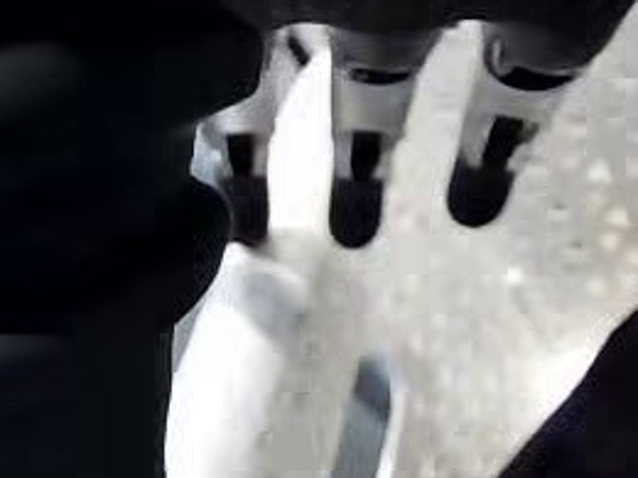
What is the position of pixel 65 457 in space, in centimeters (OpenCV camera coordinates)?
(-2.2, 1.9, 6.4)

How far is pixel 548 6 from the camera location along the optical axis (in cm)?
8.2

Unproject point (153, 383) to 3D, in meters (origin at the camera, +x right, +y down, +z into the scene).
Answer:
(-0.015, 0.013, 0.069)

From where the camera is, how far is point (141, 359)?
0.066m

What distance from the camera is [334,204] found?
0.182 meters

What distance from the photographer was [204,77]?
2.33 inches

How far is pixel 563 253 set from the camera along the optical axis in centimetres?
21.6

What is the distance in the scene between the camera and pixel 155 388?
0.070 m

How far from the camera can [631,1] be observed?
8.7 centimetres

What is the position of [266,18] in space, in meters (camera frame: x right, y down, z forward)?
(-0.005, -0.021, 0.074)

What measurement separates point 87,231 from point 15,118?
0.010 meters

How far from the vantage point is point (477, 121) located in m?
0.170

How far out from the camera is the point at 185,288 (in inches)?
2.58
